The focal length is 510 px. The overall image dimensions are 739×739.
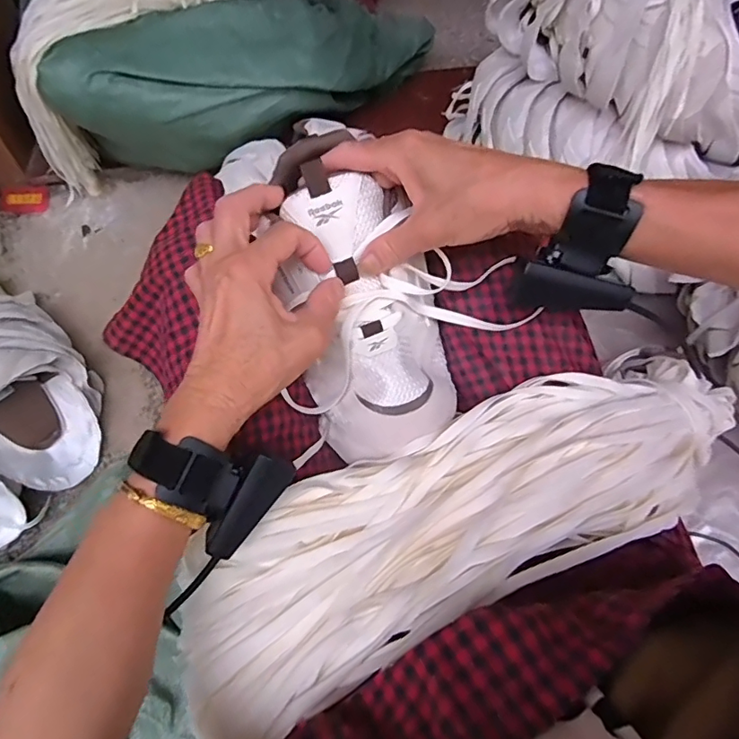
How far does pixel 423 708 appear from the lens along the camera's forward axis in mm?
234

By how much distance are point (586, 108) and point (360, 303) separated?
0.548 m

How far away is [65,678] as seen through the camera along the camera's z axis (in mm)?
227

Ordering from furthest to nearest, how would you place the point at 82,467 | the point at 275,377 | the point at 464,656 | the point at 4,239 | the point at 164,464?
the point at 4,239 > the point at 82,467 > the point at 275,377 > the point at 164,464 > the point at 464,656

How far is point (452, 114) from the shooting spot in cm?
83.6

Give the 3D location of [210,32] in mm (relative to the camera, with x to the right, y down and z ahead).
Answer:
(-245, -516, 761)

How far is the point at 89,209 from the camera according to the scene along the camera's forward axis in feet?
3.026

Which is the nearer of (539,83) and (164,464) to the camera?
(164,464)

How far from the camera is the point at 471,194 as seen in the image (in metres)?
0.306

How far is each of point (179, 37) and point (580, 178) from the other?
2.352 ft

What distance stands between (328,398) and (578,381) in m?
0.180

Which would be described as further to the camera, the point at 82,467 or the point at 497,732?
the point at 82,467

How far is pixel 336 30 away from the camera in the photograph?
89.1cm

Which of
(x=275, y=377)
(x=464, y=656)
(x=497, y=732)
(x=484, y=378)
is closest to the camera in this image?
(x=497, y=732)

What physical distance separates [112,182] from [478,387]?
864 mm

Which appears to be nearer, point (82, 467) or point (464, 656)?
point (464, 656)

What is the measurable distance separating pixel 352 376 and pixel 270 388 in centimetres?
8.5

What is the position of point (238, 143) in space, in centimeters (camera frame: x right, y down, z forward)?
(-22.0, -37.7, 83.3)

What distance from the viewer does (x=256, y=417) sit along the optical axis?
1.190 feet

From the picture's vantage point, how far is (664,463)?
346 mm

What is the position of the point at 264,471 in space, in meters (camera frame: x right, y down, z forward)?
(-0.065, 0.062, 0.312)

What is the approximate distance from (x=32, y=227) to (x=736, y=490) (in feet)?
4.121

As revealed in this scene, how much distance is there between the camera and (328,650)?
0.300 metres
